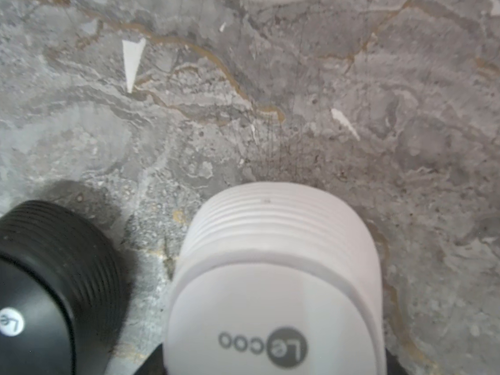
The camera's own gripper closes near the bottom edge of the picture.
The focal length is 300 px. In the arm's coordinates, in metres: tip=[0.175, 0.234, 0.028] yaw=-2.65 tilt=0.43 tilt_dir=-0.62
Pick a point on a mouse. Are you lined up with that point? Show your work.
Mouse: at (39, 296)
Where the gripper would land: (283, 326)
Offset right in the picture ≈ -0.075 m
Offset up in the picture ≈ 0.016 m
Picture right, in the arm's axes = (cos(yaw), sin(yaw)) = (cos(-2.65), sin(-2.65)) = (-0.882, -0.472)
Picture up, in the arm's axes = (-sin(yaw), cos(yaw)) = (0.472, -0.882)
Move = offset right * picture right + offset up * picture up = -0.075 * (-0.882, -0.472) + 0.016 * (0.472, -0.882) = (0.074, 0.021) m
New position = tip + move = (0.175, 0.234) + (0.074, 0.021) = (0.249, 0.255) m
Length of the move = sqrt(0.074^2 + 0.021^2) = 0.077 m
Lined up (within 0.02 m)? 0.077 >= 0.02, so no
